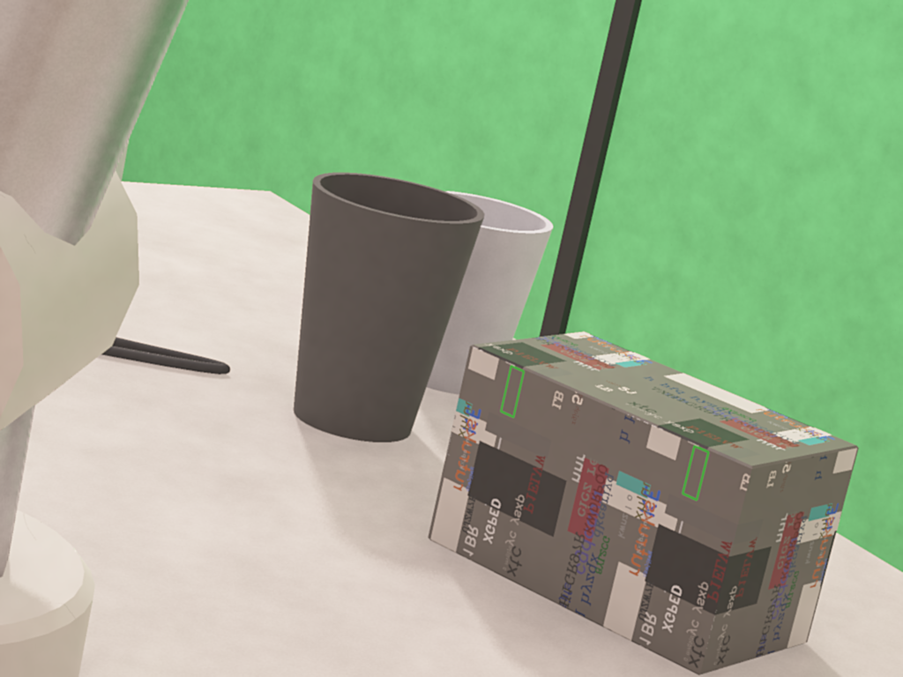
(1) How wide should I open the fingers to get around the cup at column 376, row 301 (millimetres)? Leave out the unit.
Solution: 62
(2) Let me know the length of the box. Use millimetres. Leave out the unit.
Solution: 149
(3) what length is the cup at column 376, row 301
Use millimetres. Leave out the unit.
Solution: 117
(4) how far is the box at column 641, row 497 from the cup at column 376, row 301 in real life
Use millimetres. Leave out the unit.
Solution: 188
